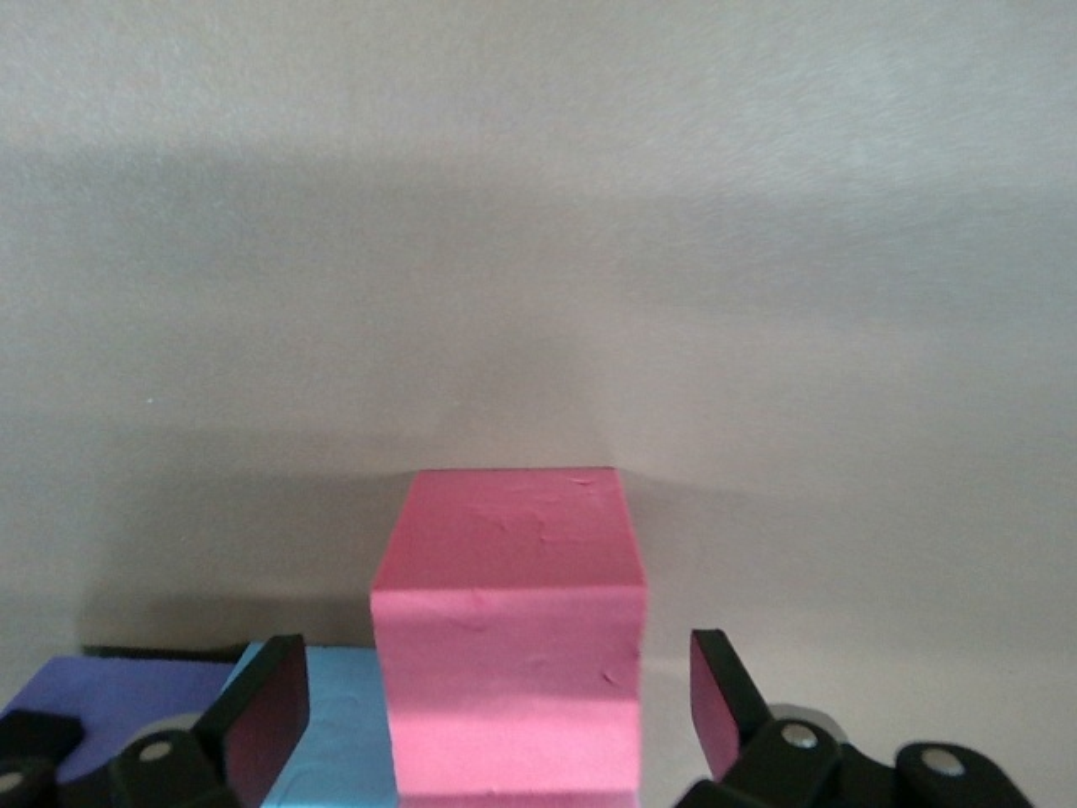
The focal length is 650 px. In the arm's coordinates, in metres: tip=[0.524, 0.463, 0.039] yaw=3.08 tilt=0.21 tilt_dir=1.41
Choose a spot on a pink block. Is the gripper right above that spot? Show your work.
Pink block: at (507, 648)
Where the gripper would land: (499, 643)
Error right in the image ≈ 0.004 m
Error up in the image ≈ 0.017 m
Image right, in the arm's axes = (cos(yaw), sin(yaw)) = (cos(3.08), sin(3.08)) = (-0.998, 0.062)
Image up, in the arm's axes = (-sin(yaw), cos(yaw)) = (-0.062, -0.998)
Move = error right × image right + error up × image up = 0.004 × (-0.998, 0.062) + 0.017 × (-0.062, -0.998) = (-0.005, -0.017) m
Goal = tip + move = (0.524, 0.463) + (-0.005, -0.017) = (0.519, 0.446) m
Distance to move = √((-0.005)² + (-0.017)²) = 0.018 m
Lined up (within 0.02 m)? 0.018 < 0.02, so yes
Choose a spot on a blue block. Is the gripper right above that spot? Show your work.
Blue block: at (328, 726)
Where the gripper would land: (499, 643)
Error right in the image ≈ -0.050 m
Error up in the image ≈ -0.033 m
Image right, in the arm's axes = (cos(yaw), sin(yaw)) = (cos(3.08), sin(3.08)) = (-0.998, 0.062)
Image up, in the arm's axes = (-sin(yaw), cos(yaw)) = (-0.062, -0.998)
Move = error right × image right + error up × image up = -0.050 × (-0.998, 0.062) + (-0.033) × (-0.062, -0.998) = (0.052, 0.030) m
Goal = tip + move = (0.524, 0.463) + (0.052, 0.030) = (0.576, 0.493) m
Distance to move = √(0.052² + 0.030²) = 0.060 m
Lined up (within 0.02 m)? 0.060 ≥ 0.02, so no
